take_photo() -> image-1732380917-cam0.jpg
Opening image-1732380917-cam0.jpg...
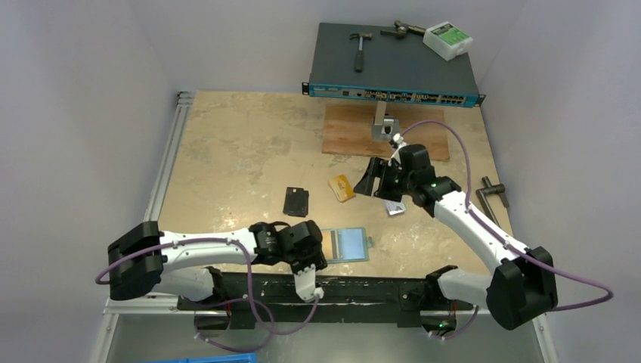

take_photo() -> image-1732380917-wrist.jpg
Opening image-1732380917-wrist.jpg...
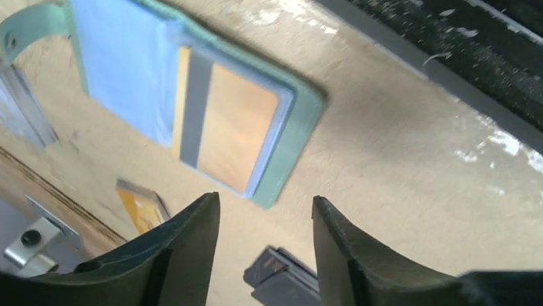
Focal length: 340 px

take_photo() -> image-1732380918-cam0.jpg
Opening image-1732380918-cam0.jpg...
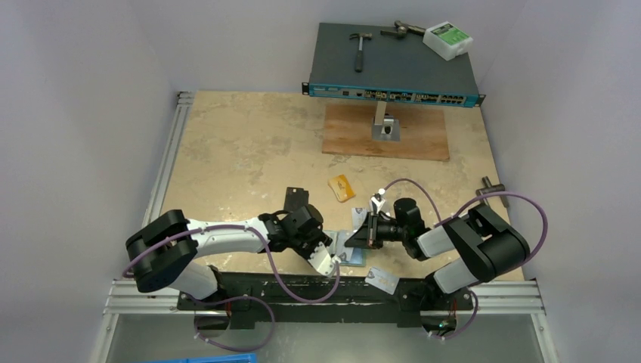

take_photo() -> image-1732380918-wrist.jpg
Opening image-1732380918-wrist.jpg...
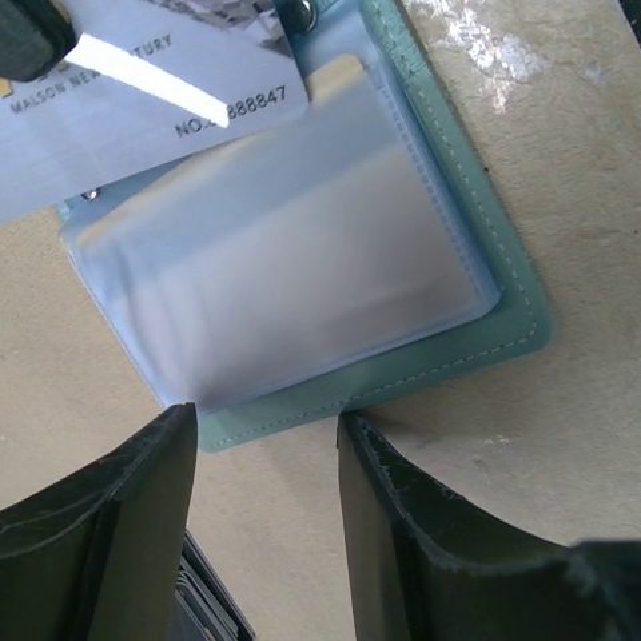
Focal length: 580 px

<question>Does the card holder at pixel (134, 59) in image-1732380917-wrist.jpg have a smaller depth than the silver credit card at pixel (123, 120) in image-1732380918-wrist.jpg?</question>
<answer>no</answer>
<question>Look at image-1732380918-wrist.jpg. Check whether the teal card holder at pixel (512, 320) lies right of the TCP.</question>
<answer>yes</answer>
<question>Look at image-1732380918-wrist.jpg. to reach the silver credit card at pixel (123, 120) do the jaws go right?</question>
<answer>no</answer>
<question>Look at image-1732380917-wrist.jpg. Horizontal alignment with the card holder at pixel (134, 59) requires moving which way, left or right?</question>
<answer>left</answer>
